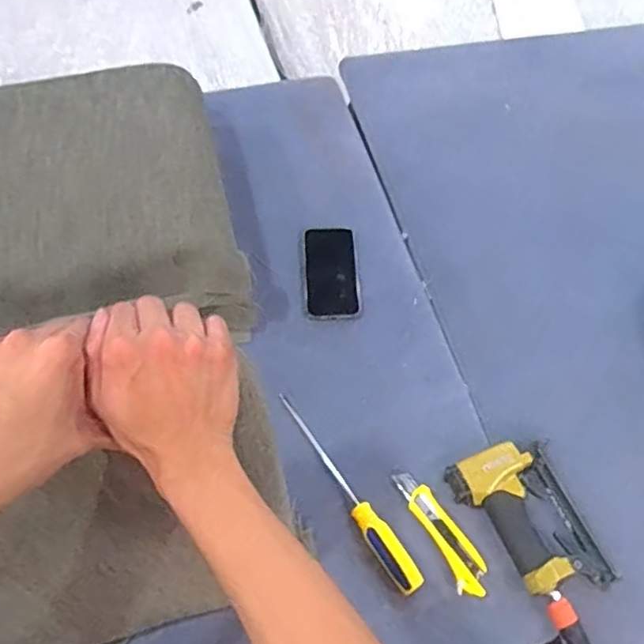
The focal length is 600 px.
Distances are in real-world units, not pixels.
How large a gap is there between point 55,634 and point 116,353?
37.8 centimetres

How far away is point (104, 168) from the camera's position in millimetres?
850

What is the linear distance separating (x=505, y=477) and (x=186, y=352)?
1.565 ft

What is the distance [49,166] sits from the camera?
856 mm

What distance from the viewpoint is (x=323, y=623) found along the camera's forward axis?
0.34 meters

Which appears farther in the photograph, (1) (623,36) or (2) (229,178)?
(1) (623,36)

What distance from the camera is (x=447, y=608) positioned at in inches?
26.48

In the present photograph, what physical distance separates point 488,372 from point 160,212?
499mm

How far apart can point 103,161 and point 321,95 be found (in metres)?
0.47

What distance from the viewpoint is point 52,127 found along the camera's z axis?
0.91 metres

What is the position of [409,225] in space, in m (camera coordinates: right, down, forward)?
(0.149, -0.160, 0.988)

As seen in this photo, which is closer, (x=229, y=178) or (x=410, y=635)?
(x=410, y=635)

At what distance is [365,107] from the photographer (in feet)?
3.73

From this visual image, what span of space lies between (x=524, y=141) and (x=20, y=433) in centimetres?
101.0

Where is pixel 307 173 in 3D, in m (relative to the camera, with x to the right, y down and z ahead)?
(-0.021, -0.250, 1.016)

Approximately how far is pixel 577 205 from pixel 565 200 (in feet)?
0.07

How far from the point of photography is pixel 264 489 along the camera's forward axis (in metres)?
0.52

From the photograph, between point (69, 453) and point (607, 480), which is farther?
point (607, 480)

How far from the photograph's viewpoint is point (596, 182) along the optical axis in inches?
41.01

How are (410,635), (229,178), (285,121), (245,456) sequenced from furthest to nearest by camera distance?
(285,121) → (229,178) → (410,635) → (245,456)

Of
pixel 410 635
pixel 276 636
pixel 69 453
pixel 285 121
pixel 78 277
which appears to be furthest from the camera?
pixel 285 121

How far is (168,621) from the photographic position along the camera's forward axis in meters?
0.67

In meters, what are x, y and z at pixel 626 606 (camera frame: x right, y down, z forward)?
(0.353, 0.330, 0.660)
